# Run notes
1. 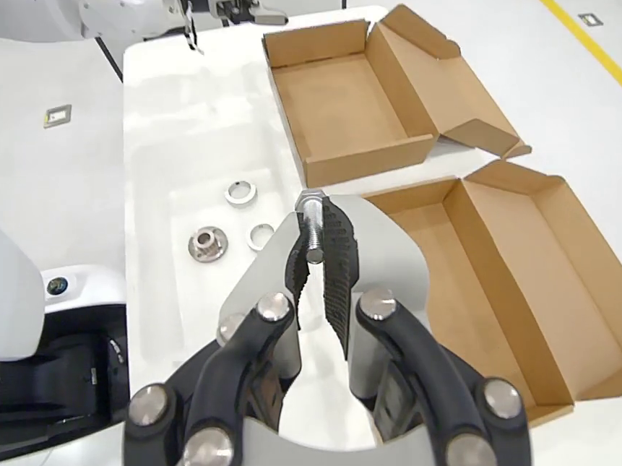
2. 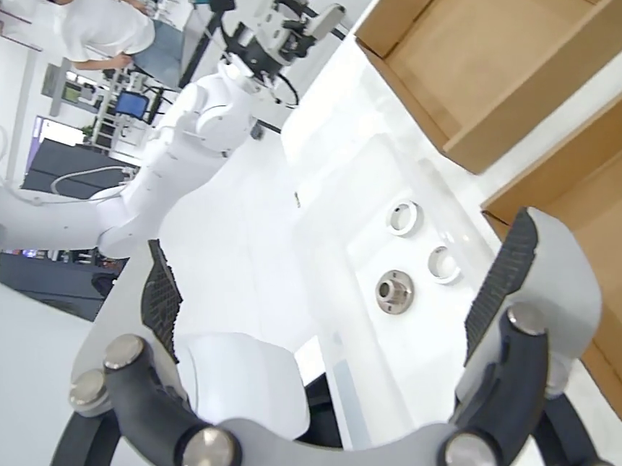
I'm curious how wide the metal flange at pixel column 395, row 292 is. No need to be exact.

approx. 5 centimetres

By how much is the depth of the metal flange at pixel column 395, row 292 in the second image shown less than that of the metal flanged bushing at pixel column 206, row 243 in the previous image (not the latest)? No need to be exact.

8 centimetres

